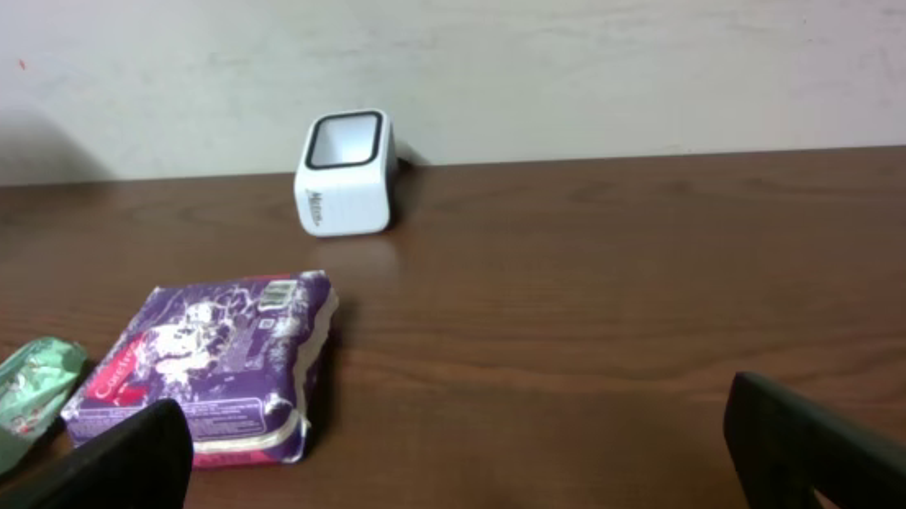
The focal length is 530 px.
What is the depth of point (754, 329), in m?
0.337
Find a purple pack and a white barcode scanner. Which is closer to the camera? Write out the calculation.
Purple pack: pixel (220, 346), depth ~ 30.0 cm
White barcode scanner: pixel (346, 167), depth ~ 49.4 cm
Comparison: 30.0 < 49.4
Closer: purple pack
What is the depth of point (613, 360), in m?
0.331
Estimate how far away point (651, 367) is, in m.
0.322
